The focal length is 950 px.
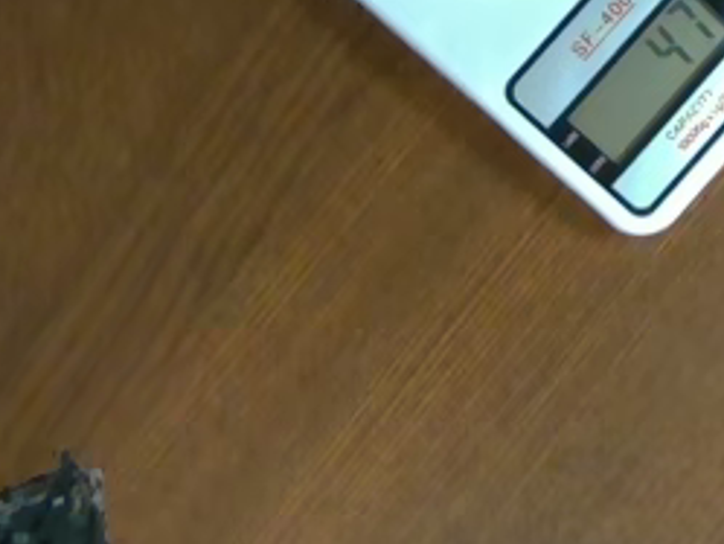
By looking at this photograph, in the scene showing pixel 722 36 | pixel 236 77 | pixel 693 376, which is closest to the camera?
pixel 722 36

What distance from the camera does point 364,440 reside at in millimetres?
299

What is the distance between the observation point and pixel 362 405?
0.298 m

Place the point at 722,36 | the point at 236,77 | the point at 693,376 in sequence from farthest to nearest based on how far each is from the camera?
1. the point at 236,77
2. the point at 693,376
3. the point at 722,36

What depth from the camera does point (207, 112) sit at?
11.94 inches

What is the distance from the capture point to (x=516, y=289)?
0.287 m

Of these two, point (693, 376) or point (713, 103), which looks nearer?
point (713, 103)

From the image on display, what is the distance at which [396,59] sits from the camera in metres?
0.291

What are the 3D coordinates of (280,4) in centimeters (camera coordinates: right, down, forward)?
(-2.4, -8.3, 29.7)

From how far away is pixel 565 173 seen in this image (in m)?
0.264

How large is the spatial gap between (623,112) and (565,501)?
0.120 metres

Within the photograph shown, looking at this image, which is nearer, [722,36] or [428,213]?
[722,36]

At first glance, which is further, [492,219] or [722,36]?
[492,219]

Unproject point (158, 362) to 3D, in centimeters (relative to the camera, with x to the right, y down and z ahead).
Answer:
(-6.0, 2.7, 31.0)

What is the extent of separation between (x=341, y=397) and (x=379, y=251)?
0.046 metres

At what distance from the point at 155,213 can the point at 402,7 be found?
0.102 m

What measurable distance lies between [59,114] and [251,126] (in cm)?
6.0

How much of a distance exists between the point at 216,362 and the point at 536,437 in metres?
0.100

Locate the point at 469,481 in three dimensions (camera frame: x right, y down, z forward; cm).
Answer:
(3.3, 6.4, 29.3)

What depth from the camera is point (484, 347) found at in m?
0.290

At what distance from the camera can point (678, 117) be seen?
0.258m

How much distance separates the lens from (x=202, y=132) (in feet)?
0.997

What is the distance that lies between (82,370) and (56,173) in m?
0.061
